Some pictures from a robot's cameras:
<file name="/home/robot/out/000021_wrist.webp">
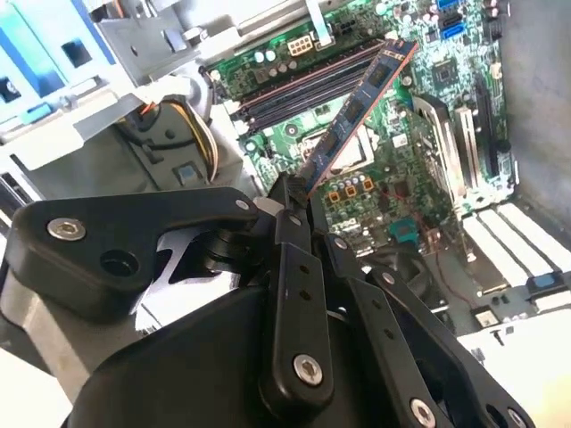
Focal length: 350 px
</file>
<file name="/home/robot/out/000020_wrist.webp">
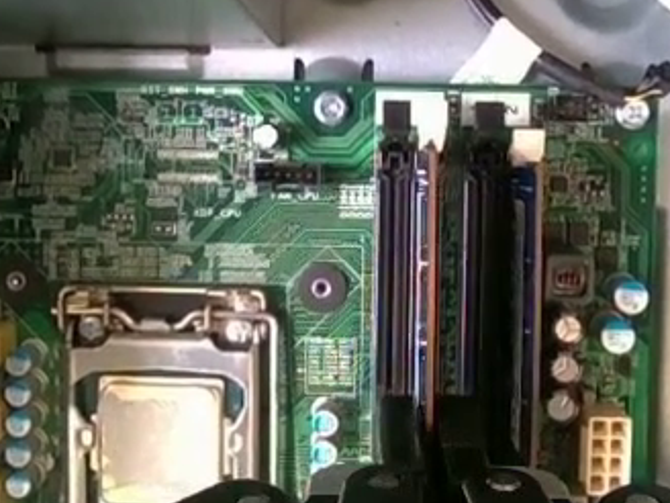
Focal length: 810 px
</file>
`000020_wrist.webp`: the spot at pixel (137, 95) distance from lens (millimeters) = 195
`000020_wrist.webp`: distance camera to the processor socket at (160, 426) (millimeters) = 200
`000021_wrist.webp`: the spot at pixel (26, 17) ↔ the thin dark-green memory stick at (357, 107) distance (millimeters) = 154
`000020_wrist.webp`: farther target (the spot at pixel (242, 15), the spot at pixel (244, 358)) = spot at pixel (244, 358)
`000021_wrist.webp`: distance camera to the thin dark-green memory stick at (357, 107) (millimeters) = 146
